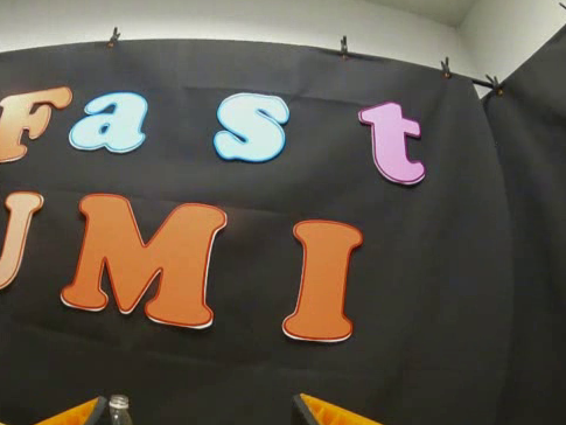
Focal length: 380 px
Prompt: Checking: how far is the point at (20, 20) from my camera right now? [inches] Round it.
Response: Its depth is about 62 inches.

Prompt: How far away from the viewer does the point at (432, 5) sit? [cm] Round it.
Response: Somewhere near 202 centimeters.

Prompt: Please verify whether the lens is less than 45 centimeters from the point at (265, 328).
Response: no

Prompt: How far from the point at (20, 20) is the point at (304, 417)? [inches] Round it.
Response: Approximately 101 inches.

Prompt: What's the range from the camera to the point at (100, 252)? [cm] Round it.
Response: That's 74 centimeters.

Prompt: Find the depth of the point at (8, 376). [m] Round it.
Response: 0.63 meters.

